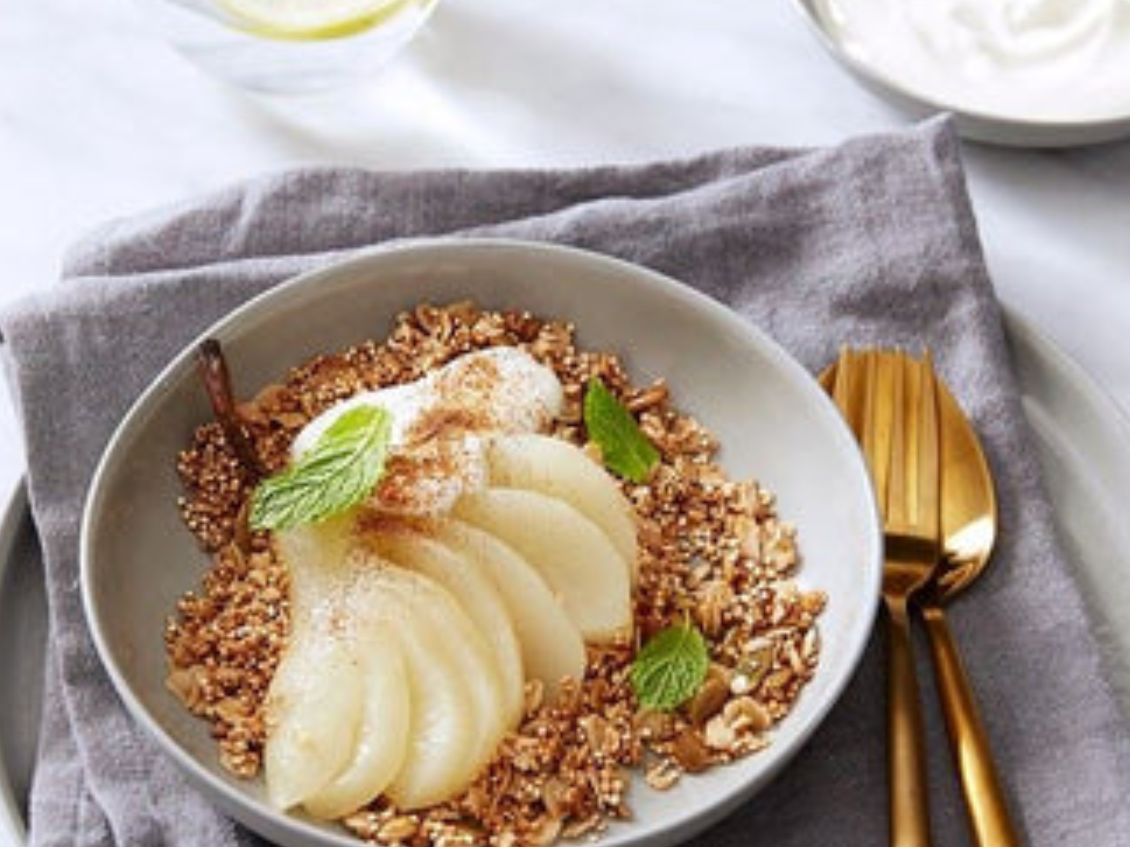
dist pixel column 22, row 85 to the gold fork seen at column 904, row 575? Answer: Approx. 27.1 centimetres.
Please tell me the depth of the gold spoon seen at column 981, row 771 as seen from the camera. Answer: Approx. 64.5 centimetres.
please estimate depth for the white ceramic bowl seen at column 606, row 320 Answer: Approx. 71.2 centimetres.
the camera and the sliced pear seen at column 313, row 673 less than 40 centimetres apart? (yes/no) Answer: No.
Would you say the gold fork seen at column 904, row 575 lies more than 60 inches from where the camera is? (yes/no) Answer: No.
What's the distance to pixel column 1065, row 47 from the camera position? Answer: Approx. 79.1 centimetres.
